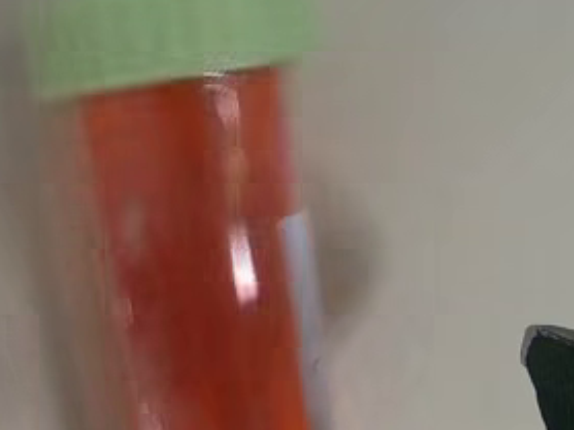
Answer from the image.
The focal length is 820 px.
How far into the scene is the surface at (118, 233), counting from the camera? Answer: Estimated at 4.1 inches.
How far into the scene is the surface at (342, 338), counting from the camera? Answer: Estimated at 5.1 inches.
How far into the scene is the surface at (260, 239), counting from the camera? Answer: Estimated at 4.2 inches.
